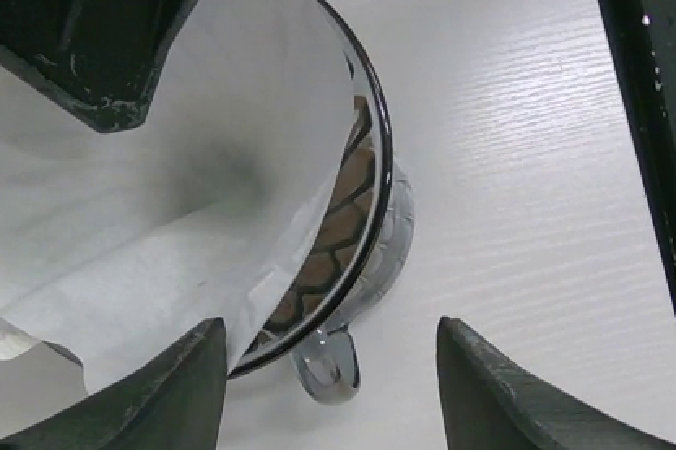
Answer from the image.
Is the white paper coffee filter left or right of the robot hand?
Left
The white paper coffee filter is how far from the camera?
18.4 centimetres
For the metal handle, what's the left/right correction for the gripper?
0.4 centimetres left
